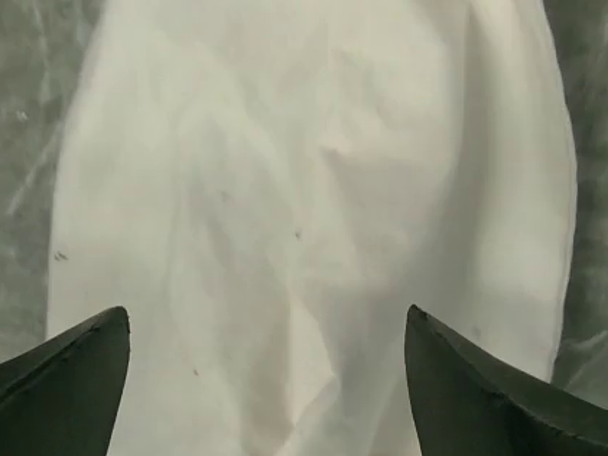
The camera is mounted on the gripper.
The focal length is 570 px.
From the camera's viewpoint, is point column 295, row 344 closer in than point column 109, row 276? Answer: Yep.
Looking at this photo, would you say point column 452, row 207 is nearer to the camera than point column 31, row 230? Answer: Yep.
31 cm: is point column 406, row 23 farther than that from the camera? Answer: Nope.
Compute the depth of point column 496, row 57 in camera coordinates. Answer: Approximately 21.8 cm.
